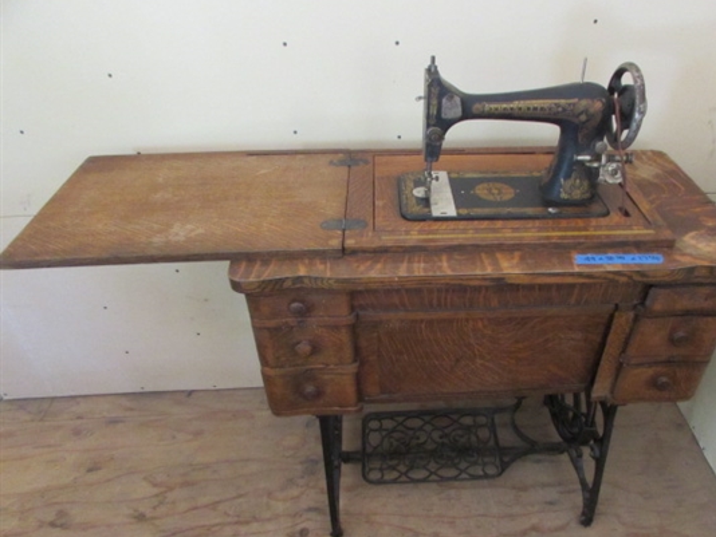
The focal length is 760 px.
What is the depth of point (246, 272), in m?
1.073
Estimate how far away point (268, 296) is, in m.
1.096
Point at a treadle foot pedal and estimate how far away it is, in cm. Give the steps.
Pixel: (431, 446)
Edges: (362, 450), (499, 443)
Span in pixels = √((499 − 362)² + (450 − 443)²) = 137 px
True span ≈ 30.0 cm
Depth = focal length × true span / span in pixels = 760 × 30.0 / 137 = 166.4 cm
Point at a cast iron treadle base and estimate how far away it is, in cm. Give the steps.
Pixel: (467, 446)
Edges: (325, 457), (609, 435)
Span in pixels = √((609 − 325)² + (457 − 435)²) = 285 px
True span ≈ 61.5 cm
Depth = focal length × true span / span in pixels = 760 × 61.5 / 285 = 164.0 cm
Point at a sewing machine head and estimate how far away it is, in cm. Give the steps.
Pixel: (573, 151)
Edges: (401, 189), (640, 125)
Span in pixels = √((640 − 401)² + (189 − 125)²) = 247 px
True span ≈ 36.9 cm
Depth = focal length × true span / span in pixels = 760 × 36.9 / 247 = 113.5 cm
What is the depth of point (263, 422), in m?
1.789
